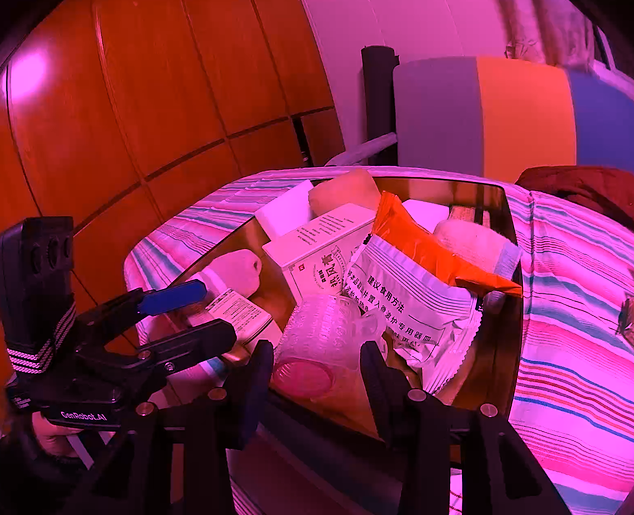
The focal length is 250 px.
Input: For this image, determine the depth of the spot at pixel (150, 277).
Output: 38.1 cm.
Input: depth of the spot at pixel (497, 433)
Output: 4.6 cm.
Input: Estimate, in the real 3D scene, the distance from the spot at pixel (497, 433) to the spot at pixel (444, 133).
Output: 101.9 cm.
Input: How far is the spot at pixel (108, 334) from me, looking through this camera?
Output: 12.5 cm.
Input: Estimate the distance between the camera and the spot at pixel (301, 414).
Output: 13.4 cm.
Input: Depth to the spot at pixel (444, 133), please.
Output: 79.3 cm.
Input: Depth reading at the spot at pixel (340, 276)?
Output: 20.0 cm.
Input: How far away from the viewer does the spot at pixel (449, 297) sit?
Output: 11.0 cm.
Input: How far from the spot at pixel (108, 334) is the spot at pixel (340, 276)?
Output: 18.7 cm.
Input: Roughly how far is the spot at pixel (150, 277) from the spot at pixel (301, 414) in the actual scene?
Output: 38.7 cm.
